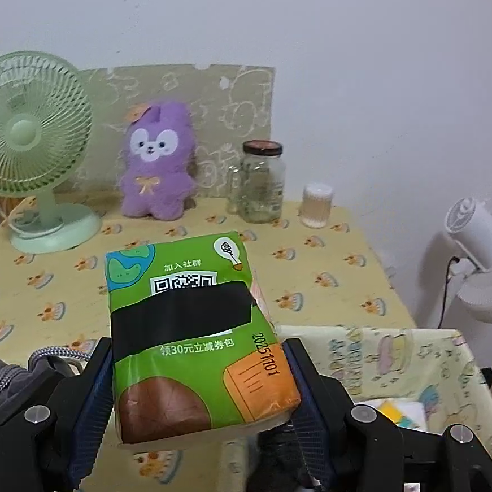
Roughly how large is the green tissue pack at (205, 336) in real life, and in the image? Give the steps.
Physical size ~ 5.1 cm
Edges: (112, 351), (273, 326)
Size in the image = sqrt((273 - 112)**2 + (351 - 326)**2) = 163 px
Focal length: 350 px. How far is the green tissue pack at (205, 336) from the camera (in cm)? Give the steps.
Distance = focal length * physical size / size in the image = 350 * 5.1 / 163 = 11.0 cm
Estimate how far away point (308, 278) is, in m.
0.47
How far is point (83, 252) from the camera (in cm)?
54.0
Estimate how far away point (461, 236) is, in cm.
55.0
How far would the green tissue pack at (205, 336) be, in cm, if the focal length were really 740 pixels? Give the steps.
Distance = focal length * physical size / size in the image = 740 * 5.1 / 163 = 23.2 cm
